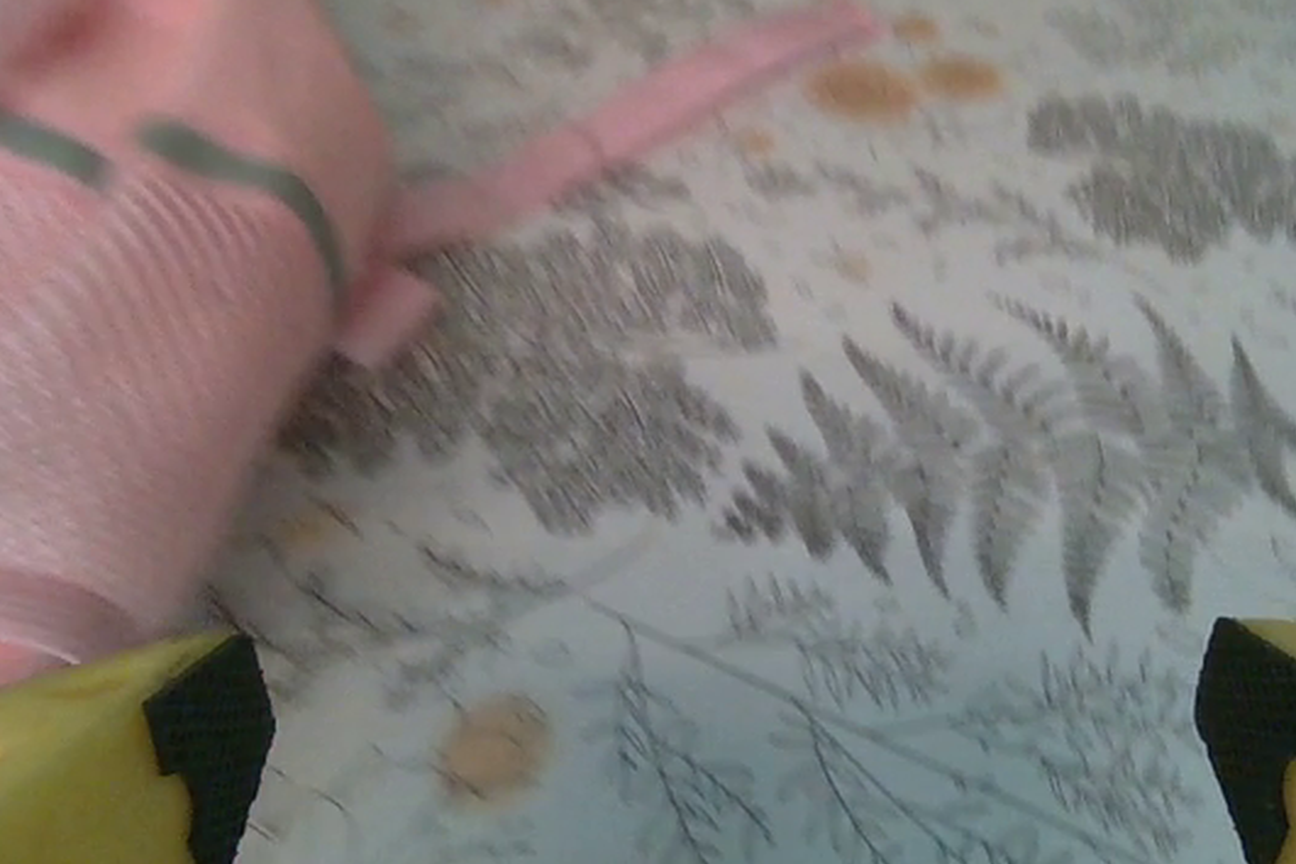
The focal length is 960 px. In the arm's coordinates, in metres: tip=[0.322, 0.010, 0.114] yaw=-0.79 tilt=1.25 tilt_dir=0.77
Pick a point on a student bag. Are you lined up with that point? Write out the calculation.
Student bag: pixel (108, 267)
Where the gripper would land if lowered vertically: below the image
Gap right in the image ~ -0.100 m
Gap up in the image ~ 0.075 m
Image right, in the arm's axes = (cos(yaw), sin(yaw)) = (cos(-0.79), sin(-0.79)) = (0.704, -0.710)
Image up, in the arm's axes = (-sin(yaw), cos(yaw)) = (0.710, 0.704)
Move = gap right * image right + gap up * image up = -0.100 * (0.704, -0.710) + 0.075 * (0.710, 0.704) = (-0.017, 0.124) m
Target = tip + move = (0.322, 0.010) + (-0.017, 0.124) = (0.305, 0.134) m
Length of the move = sqrt((-0.017)**2 + 0.124**2) = 0.125 m
Lined up (within 0.02 m)? 0.125 >= 0.02, so no
